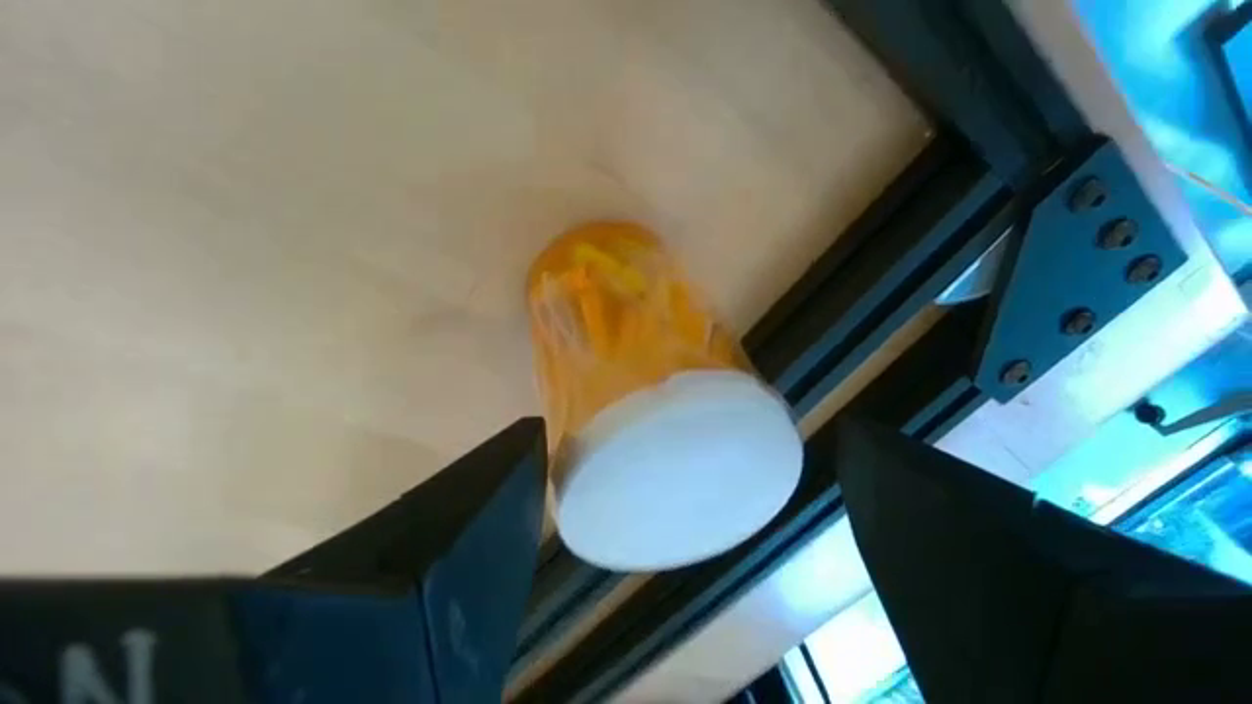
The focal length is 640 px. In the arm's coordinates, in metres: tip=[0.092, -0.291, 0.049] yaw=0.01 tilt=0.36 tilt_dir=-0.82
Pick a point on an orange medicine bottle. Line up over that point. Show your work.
Orange medicine bottle: pixel (626, 321)
Going straight down, the gripper lands at: (687, 455)
Offset right in the picture ~ -0.006 m
Offset up in the picture ~ 0.015 m
Picture right, in the arm's axes = (cos(yaw), sin(yaw)) = (cos(0.01), sin(0.01)) = (1.000, 0.010)
Picture up, in the arm's axes = (-sin(yaw), cos(yaw)) = (-0.010, 1.000)
Move = offset right * picture right + offset up * picture up = -0.006 * (1.000, 0.010) + 0.015 * (-0.010, 1.000) = (-0.006, 0.015) m
Goal = tip + move = (0.092, -0.291) + (-0.006, 0.015) = (0.086, -0.276) m
Length of the move = sqrt((-0.006)**2 + 0.015**2) = 0.016 m
Already lined up (within 0.02 m)? 0.016 < 0.02, so yes
